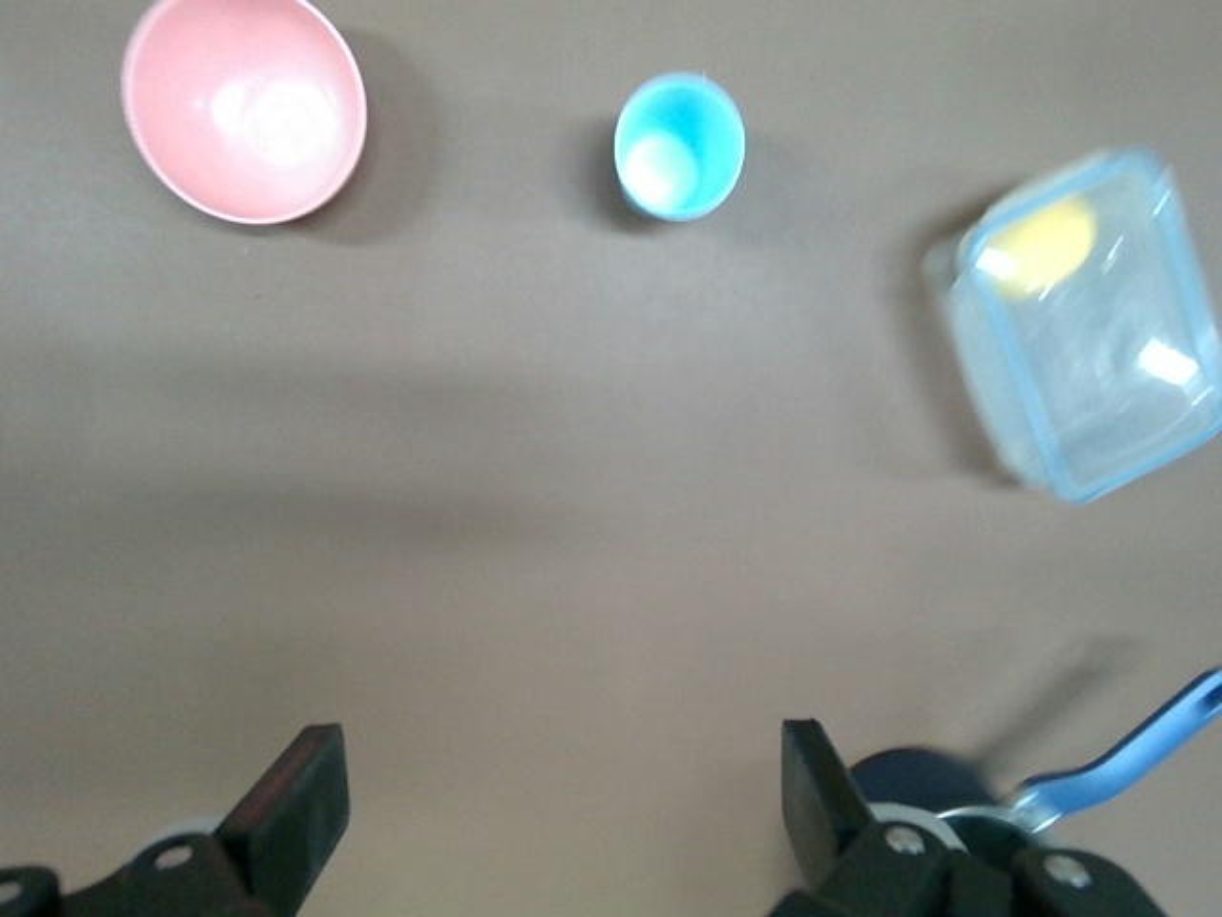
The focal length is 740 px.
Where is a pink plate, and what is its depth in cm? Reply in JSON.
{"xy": [243, 90], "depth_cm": 46.2}
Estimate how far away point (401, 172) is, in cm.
48.6
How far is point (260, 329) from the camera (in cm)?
49.9
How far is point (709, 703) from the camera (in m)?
0.58
